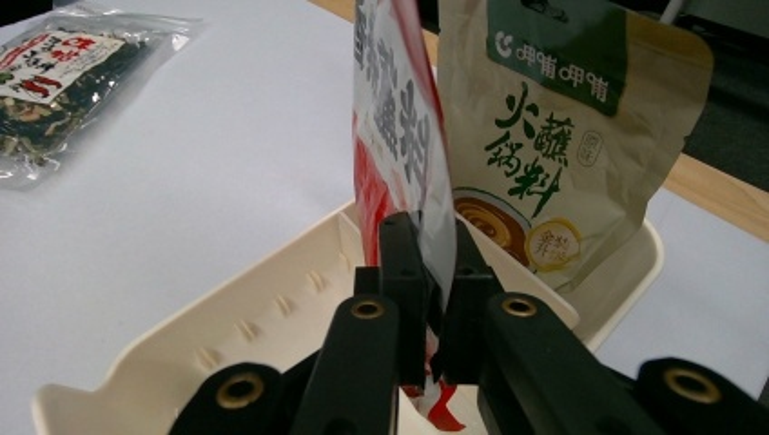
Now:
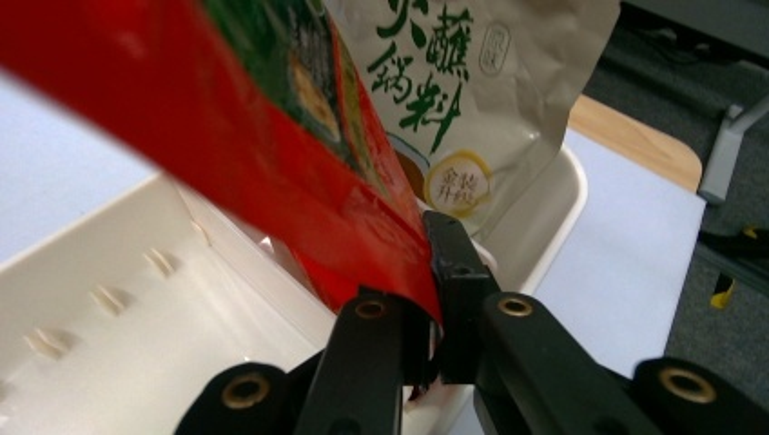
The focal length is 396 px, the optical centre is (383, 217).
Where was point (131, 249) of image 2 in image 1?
[301, 269]
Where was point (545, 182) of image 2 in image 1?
[628, 248]
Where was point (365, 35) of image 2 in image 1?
[486, 124]
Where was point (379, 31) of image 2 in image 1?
[497, 122]
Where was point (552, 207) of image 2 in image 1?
[633, 270]
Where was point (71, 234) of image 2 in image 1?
[272, 257]
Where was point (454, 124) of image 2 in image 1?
[553, 197]
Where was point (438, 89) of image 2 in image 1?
[541, 170]
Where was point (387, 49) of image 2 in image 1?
[502, 136]
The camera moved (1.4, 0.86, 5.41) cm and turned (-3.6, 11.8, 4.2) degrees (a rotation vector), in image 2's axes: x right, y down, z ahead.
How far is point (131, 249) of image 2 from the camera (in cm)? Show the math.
Same point in image 1: (301, 269)
Lens distortion: small
Without the rotation = (301, 269) rotated by (3.6, -11.8, -4.2) degrees = (215, 256)
Disparity in x = 215 - 131 = 84 px
Pixels from centre = 215 - 383 = -168 px
Depth = (focal length * move right - pixels from centre * move ahead) / disparity = (396 * 1.4 - (-168) * 5.41) / 84 = (554.4 - (-908.88)) / 84 = 1463.28 / 84 = 17.4 cm
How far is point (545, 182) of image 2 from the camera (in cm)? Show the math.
Same point in image 1: (628, 248)
Lens distortion: small
Without the rotation = (628, 248) rotated by (3.6, -11.8, -4.2) degrees = (527, 208)
Disparity in y = 208 - 182 = 26 px
Pixels from centre = 208 - 217 = -9 px
Depth = (focal length * move down - pixels from centre * move ahead) / disparity = (396 * 0.86 - (-9) * 5.41) / 26 = (340.56 - (-48.69)) / 26 = 389.25 / 26 = 15.0 cm
